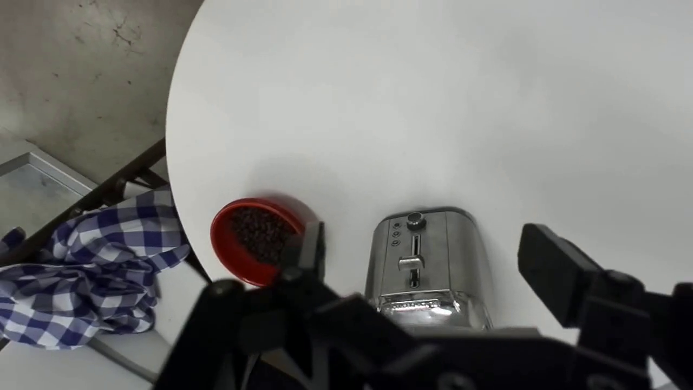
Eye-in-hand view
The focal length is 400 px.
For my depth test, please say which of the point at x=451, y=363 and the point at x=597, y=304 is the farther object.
point at x=597, y=304
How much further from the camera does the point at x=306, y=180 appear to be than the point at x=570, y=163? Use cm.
10.7
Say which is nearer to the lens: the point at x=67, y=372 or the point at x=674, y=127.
point at x=674, y=127
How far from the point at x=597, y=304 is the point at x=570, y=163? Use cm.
47.4
